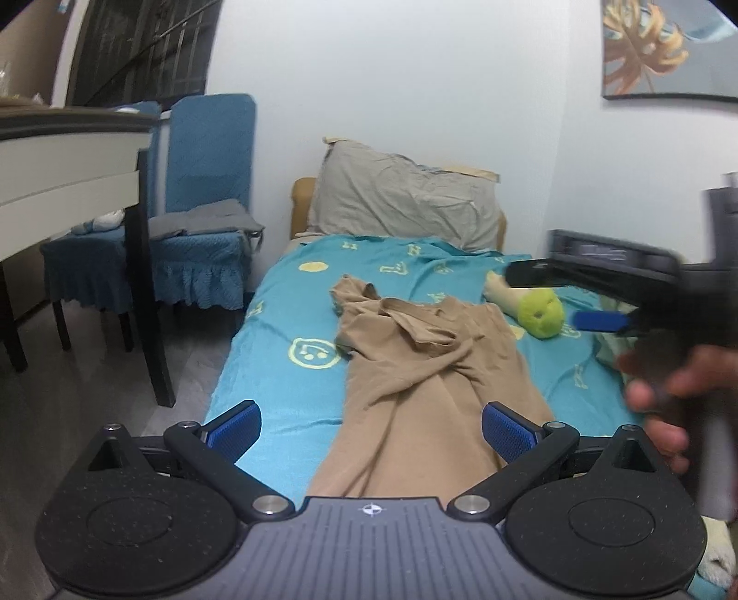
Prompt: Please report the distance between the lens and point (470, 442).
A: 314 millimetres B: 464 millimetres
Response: A

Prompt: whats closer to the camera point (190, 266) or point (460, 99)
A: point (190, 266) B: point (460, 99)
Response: A

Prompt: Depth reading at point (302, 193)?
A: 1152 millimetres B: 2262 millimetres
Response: A

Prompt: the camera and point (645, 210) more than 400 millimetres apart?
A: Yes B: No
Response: A

